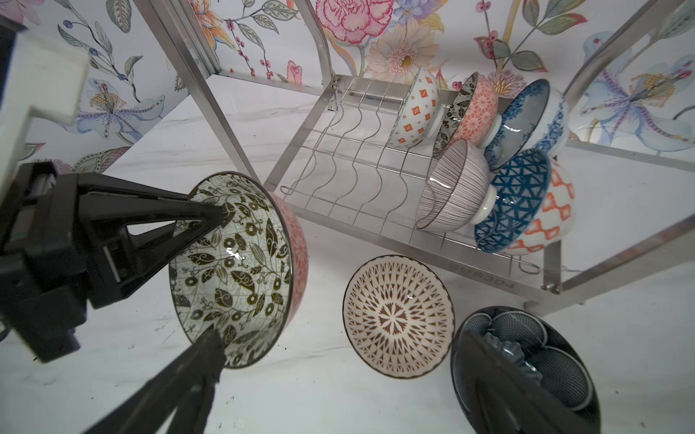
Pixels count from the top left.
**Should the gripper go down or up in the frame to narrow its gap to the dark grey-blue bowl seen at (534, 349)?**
Down

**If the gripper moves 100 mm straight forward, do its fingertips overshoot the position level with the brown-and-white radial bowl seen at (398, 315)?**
Nope

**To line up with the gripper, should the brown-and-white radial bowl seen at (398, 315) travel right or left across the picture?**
Left

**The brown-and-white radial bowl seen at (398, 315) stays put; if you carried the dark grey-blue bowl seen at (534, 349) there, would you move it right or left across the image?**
Left

